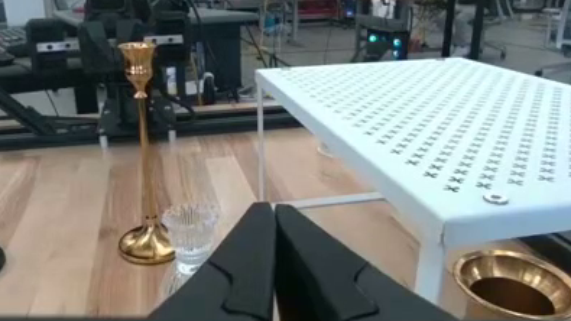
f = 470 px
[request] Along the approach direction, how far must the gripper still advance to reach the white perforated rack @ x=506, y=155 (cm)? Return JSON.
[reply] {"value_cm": 12.4}
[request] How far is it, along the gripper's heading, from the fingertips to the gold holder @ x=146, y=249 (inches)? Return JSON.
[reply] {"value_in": 10.8}
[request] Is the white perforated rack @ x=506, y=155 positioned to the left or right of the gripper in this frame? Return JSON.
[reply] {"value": "right"}
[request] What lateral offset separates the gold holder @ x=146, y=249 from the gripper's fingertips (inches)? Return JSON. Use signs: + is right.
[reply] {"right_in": -3.4}
